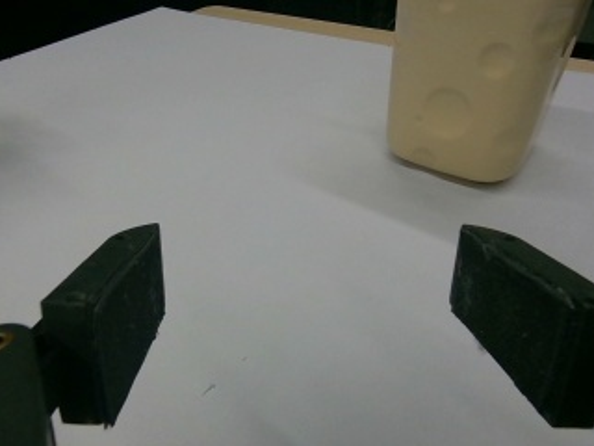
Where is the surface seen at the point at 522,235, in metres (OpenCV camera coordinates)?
(0.118, 0.006, 0.219)

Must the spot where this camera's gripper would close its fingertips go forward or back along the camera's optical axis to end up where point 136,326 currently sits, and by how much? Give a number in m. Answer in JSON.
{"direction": "back", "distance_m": 0.035}

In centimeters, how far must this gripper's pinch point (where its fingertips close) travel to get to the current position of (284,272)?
9.9

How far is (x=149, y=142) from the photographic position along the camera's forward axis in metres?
0.317

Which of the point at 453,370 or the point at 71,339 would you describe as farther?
the point at 453,370

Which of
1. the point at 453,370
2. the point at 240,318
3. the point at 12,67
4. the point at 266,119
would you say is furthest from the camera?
the point at 12,67

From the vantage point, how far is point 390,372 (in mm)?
167

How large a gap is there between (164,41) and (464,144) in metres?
0.413

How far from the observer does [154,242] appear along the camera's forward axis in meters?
0.088

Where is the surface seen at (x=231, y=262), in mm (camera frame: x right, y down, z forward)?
(-36, 22, 217)

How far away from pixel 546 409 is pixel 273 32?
1.658ft

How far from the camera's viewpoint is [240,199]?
10.07 inches

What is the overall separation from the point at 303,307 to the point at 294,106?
207 millimetres

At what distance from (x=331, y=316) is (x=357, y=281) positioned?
25 mm

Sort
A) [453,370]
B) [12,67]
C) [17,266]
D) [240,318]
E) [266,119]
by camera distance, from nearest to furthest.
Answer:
[453,370] → [240,318] → [17,266] → [266,119] → [12,67]

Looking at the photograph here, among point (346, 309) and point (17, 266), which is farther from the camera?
point (17, 266)

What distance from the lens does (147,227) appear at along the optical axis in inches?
3.63

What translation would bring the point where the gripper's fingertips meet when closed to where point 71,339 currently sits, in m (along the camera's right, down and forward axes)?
(-0.038, 0.010, -0.050)

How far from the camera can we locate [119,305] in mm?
70

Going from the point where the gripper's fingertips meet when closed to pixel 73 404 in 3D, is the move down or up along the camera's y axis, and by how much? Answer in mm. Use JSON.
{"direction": "down", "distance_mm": 22}

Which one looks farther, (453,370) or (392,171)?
(392,171)

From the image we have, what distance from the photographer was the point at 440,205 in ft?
0.788

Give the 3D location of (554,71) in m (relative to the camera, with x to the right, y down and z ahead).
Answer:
(0.124, -0.073, 0.202)

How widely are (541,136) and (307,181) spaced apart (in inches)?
6.51

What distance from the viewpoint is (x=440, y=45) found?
20.7 cm

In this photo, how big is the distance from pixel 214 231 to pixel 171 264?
3.3 cm

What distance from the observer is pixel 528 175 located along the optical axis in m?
0.256
